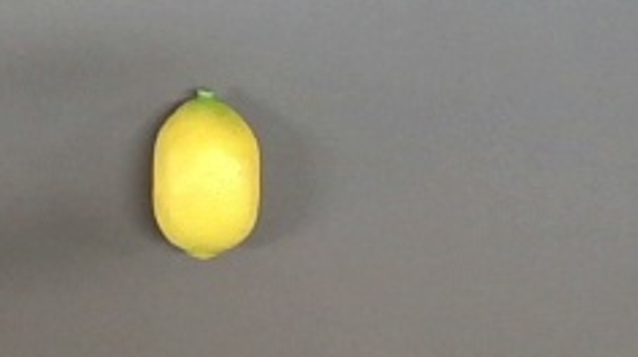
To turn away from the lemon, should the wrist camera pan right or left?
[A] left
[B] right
[B] right
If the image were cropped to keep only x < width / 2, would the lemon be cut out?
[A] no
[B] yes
[A] no
